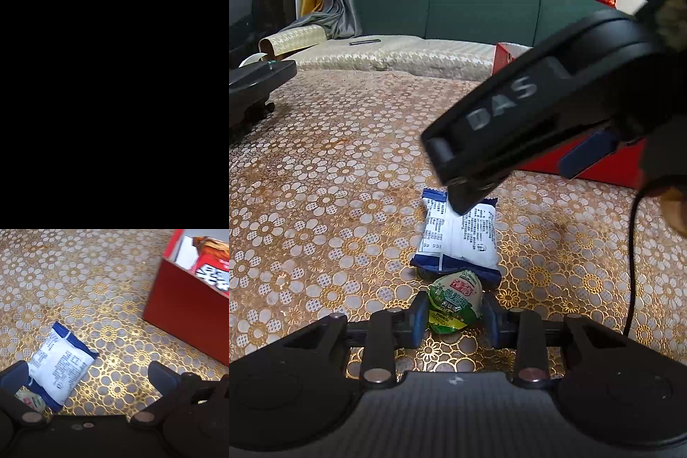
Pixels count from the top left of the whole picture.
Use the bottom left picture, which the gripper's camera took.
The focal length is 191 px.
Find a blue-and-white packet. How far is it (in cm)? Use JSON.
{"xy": [60, 369], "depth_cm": 19.5}
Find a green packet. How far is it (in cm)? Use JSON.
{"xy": [32, 400], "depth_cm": 18.1}
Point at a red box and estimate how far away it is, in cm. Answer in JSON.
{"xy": [208, 328], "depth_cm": 15.7}
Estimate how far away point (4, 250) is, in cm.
31.5
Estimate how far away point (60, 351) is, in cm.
20.0
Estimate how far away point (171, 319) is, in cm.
18.7
